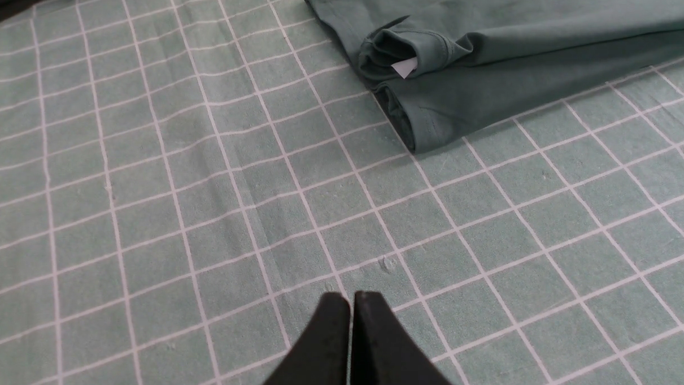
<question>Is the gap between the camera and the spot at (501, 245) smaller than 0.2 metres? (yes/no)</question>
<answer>no</answer>
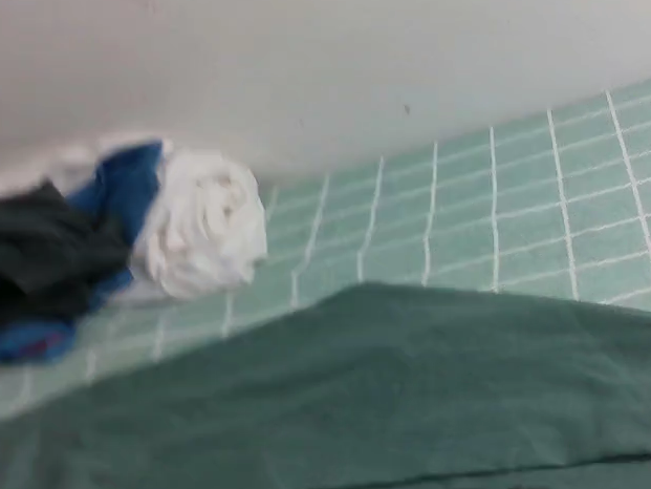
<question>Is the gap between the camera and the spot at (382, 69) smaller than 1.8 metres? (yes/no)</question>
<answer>yes</answer>
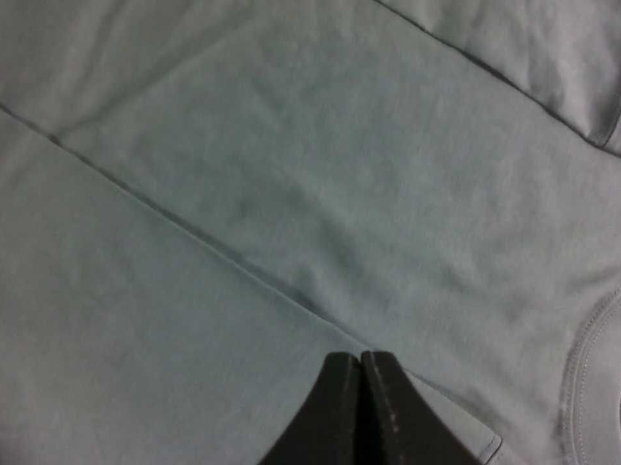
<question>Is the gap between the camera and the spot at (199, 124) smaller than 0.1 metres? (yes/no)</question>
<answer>no</answer>
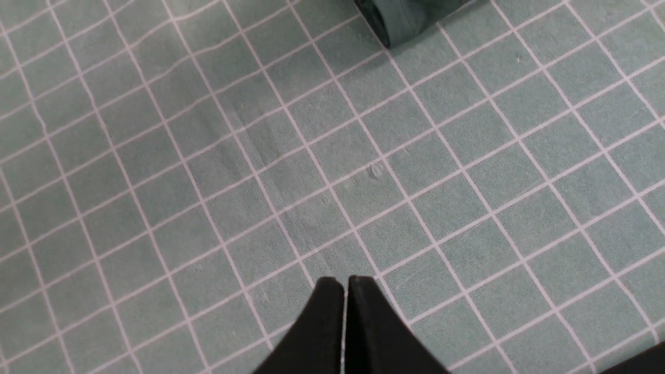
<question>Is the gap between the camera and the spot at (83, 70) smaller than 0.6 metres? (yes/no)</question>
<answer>yes</answer>
